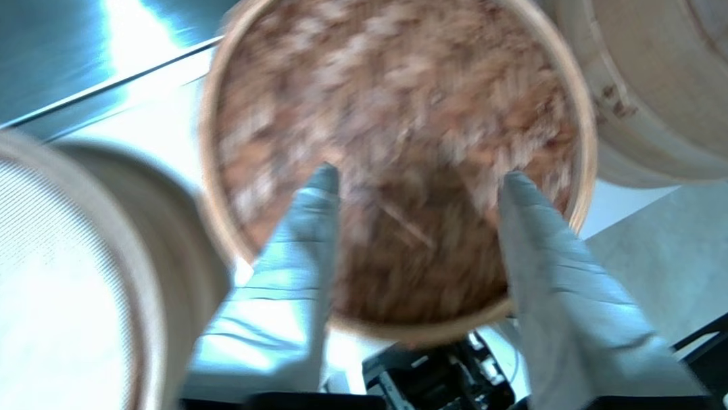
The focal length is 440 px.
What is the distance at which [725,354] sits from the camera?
15.76 inches

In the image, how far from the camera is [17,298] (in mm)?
275

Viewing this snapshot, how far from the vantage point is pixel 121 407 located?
273 mm

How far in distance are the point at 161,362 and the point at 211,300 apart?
9.0 cm

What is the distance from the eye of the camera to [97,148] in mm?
374

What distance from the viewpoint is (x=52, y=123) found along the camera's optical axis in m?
0.383

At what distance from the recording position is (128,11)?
0.391m

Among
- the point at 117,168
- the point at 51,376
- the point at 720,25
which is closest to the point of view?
the point at 720,25

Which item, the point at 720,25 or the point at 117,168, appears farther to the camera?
the point at 117,168

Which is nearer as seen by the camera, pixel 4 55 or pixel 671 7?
pixel 671 7

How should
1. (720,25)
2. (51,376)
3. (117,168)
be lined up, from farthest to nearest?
(117,168) → (51,376) → (720,25)

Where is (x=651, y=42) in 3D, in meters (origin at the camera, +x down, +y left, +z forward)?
(-0.092, -0.163, 0.240)

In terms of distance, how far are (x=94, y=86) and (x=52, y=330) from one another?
0.703 ft

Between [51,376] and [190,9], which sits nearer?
[51,376]

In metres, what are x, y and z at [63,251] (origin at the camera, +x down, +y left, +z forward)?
(0.028, 0.184, 0.277)

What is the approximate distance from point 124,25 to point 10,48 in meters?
0.092

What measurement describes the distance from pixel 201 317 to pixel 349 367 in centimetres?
13.1

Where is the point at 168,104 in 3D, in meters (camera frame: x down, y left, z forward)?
(-0.087, 0.169, 0.387)

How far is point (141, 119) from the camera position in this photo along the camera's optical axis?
15.05 inches

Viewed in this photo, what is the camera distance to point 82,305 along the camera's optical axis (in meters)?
0.278

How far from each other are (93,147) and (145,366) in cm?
20.2

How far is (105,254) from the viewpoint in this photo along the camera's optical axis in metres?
0.279

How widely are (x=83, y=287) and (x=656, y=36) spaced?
367mm
